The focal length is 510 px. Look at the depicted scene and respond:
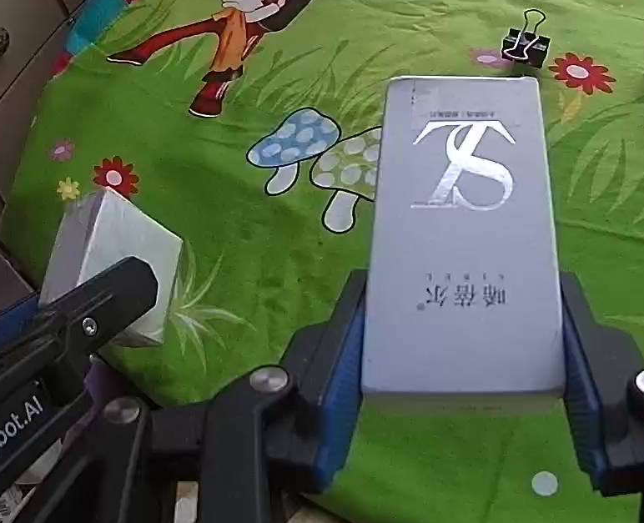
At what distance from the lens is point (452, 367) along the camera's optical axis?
3.88 inches

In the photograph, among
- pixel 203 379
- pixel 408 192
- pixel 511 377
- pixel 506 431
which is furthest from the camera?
pixel 203 379

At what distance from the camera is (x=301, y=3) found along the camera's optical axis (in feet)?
1.210

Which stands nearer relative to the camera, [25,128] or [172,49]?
[172,49]

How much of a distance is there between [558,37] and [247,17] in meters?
0.239

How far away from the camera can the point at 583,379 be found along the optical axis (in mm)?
80

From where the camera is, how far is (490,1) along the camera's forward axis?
310 millimetres

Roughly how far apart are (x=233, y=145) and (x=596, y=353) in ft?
0.831

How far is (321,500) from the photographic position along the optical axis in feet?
0.626

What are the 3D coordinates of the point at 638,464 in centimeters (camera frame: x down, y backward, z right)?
(3.4, -6.3, 4.4)

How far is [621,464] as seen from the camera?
6.4 centimetres

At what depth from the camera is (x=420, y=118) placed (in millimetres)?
123

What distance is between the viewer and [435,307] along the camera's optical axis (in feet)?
0.342

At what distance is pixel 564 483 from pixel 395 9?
1.040ft

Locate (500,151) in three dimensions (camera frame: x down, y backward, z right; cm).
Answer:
(-2.6, -11.3, 4.2)

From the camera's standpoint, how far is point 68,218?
17.9 cm

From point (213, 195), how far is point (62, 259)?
0.403ft

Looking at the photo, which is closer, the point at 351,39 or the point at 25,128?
the point at 351,39

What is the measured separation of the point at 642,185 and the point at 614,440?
0.630 ft

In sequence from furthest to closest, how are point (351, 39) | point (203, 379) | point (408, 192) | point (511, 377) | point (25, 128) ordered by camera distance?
point (25, 128), point (351, 39), point (203, 379), point (408, 192), point (511, 377)

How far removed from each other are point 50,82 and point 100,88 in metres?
0.056

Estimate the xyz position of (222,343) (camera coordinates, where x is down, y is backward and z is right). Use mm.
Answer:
(39, -238, -48)

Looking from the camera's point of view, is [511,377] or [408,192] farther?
[408,192]
